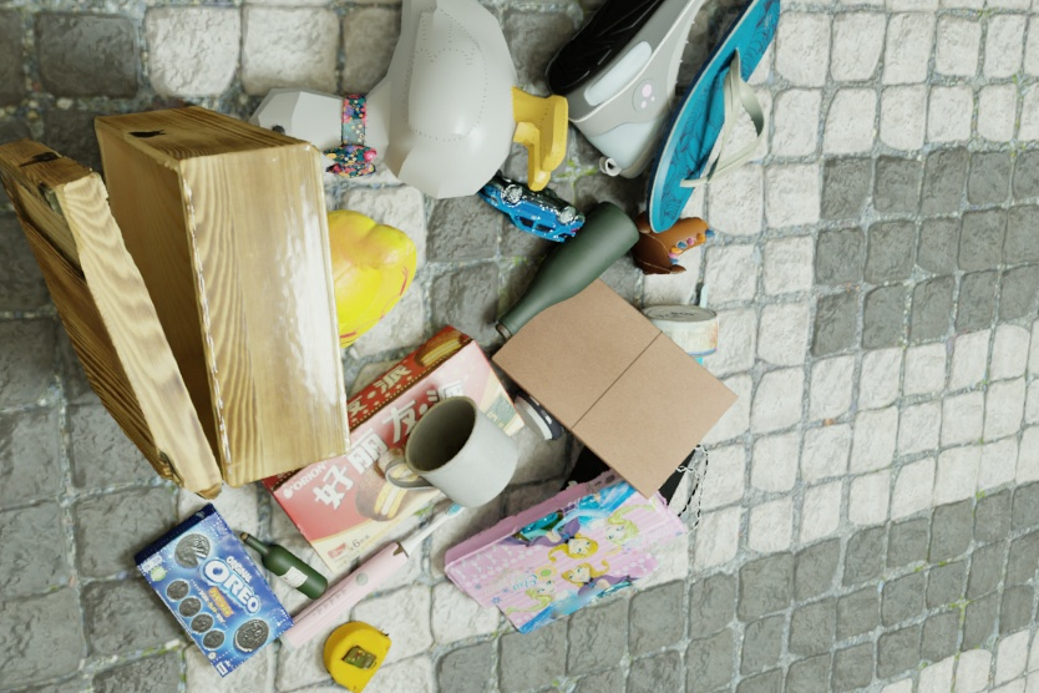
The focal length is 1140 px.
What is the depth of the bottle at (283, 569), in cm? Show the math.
Edges: (240, 532), (323, 593)
Real size ≈ 9.8 cm
Size in the image = √((323 − 240)² + (593 − 532)²) = 103 px
Distance from the camera = focal length × real size ÷ size in the image = 1140 × 9.8 ÷ 103 = 108.5 cm
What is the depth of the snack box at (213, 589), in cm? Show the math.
Edges: (171, 529), (261, 649)
Real size ≈ 13.9 cm
Size in the image = √((261 − 171)² + (649 − 529)²) = 150 px
Distance from the camera = focal length × real size ÷ size in the image = 1140 × 13.9 ÷ 150 = 105.6 cm
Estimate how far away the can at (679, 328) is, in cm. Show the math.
Edges: (656, 304), (713, 353)
Real size ≈ 8.1 cm
Size in the image = √((713 − 656)² + (353 − 304)²) = 75 px
Distance from the camera = focal length × real size ÷ size in the image = 1140 × 8.1 ÷ 75 = 123.1 cm
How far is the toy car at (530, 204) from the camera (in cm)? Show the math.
Edges: (494, 176), (574, 235)
Real size ≈ 9.8 cm
Size in the image = √((574 − 494)² + (235 − 176)²) = 99 px
Distance from the camera = focal length × real size ÷ size in the image = 1140 × 9.8 ÷ 99 = 112.8 cm
